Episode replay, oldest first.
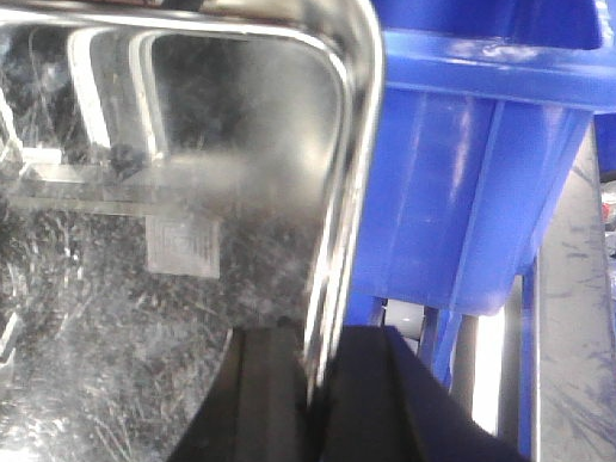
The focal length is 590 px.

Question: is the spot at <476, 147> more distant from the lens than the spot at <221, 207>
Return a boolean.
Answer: True

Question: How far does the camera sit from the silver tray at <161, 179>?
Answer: Roughly 18.7 centimetres.

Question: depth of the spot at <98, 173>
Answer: Roughly 19.3 centimetres.

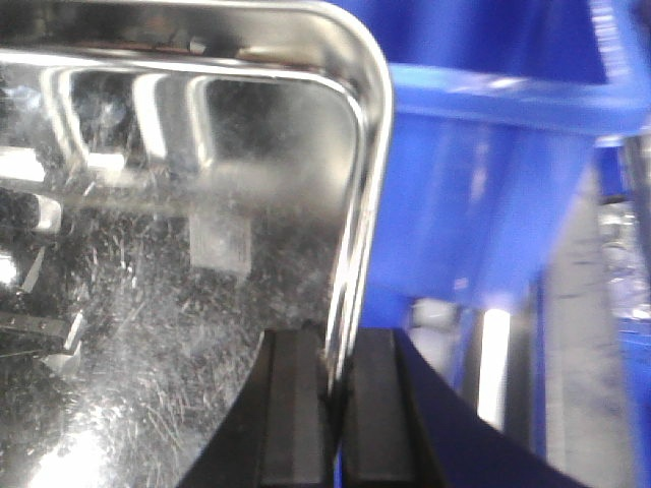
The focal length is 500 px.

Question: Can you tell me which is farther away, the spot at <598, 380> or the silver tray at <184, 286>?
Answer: The spot at <598, 380>.

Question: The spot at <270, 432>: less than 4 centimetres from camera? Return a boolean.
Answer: False

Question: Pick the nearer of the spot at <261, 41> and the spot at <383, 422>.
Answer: The spot at <383, 422>.

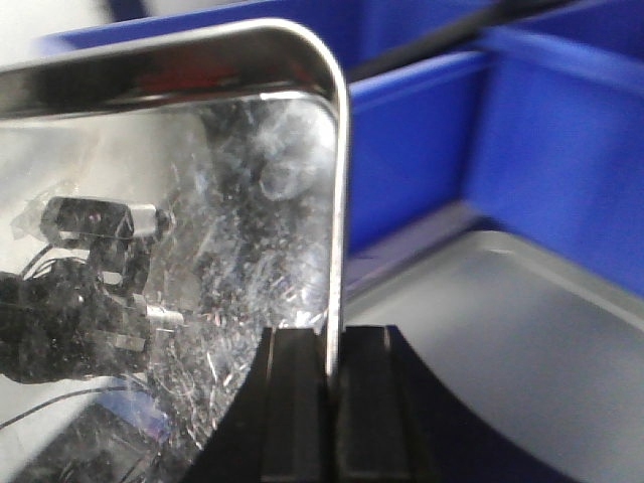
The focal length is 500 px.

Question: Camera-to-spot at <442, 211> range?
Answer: Roughly 51.4 centimetres.

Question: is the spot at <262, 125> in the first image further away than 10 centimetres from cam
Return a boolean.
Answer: True

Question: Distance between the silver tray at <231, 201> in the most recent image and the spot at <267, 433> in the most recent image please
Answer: Roughly 10.3 centimetres.

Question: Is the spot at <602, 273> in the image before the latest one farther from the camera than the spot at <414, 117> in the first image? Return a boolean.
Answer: True

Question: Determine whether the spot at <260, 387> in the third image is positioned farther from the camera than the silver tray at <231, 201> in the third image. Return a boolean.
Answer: False

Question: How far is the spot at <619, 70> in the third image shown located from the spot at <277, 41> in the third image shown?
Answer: Roughly 29.6 centimetres.

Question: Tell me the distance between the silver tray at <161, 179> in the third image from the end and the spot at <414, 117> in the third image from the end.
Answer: Roughly 10.9 centimetres.

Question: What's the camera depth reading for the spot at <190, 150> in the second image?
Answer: Roughly 19.0 centimetres.

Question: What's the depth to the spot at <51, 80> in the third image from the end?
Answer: Roughly 19.3 centimetres.

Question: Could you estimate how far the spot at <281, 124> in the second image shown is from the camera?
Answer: Roughly 18.3 centimetres.

